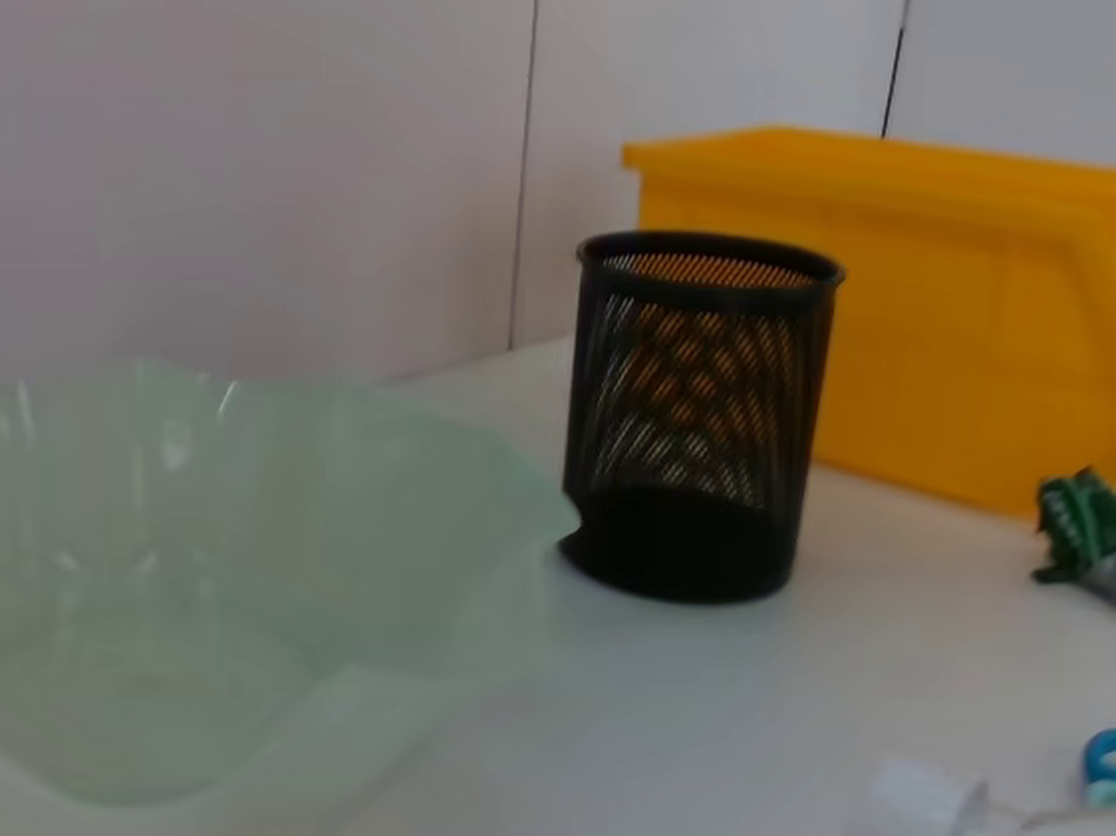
For the trash can, the width is 0.075 m.
The pen holder has a width of 0.076 m.
In real life, the pen holder is about 0.129 m long.
